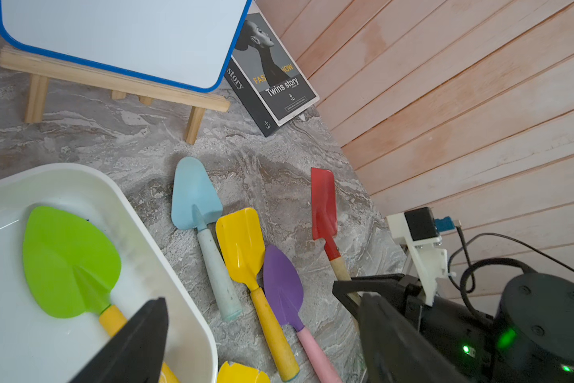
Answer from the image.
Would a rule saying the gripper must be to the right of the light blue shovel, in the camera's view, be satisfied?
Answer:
Yes.
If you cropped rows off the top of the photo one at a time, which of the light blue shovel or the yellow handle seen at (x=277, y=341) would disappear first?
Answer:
The light blue shovel.
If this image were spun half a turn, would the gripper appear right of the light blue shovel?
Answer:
No.
